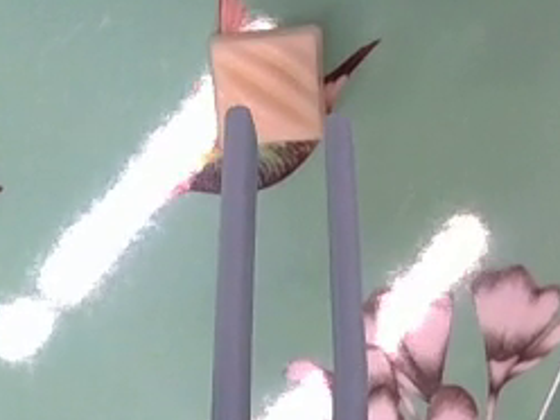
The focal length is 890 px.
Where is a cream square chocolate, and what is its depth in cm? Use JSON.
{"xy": [269, 73], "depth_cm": 19.8}
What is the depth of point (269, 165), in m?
0.219
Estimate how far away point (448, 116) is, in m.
0.214
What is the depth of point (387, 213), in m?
0.223
